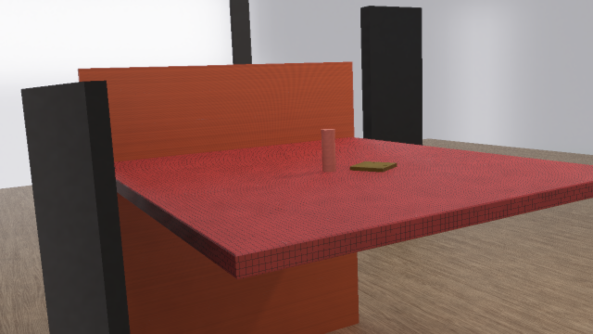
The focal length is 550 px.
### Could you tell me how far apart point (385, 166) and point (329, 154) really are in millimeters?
118 mm

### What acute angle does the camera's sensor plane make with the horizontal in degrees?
81°

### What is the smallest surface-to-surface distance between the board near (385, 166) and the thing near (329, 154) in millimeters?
29 mm

